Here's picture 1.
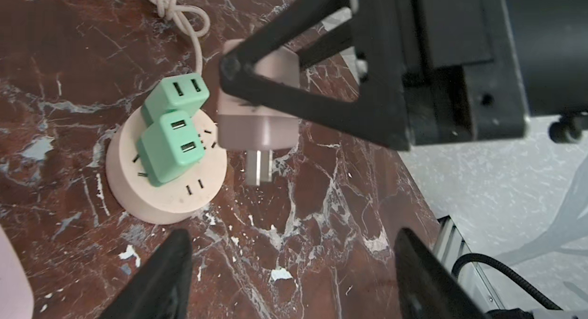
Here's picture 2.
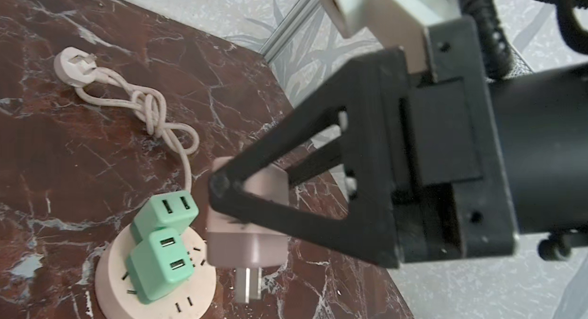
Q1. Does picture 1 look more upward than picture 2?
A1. No.

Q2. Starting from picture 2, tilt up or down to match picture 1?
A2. Down.

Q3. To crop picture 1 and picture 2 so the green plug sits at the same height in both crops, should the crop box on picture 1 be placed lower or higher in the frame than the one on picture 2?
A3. Higher.

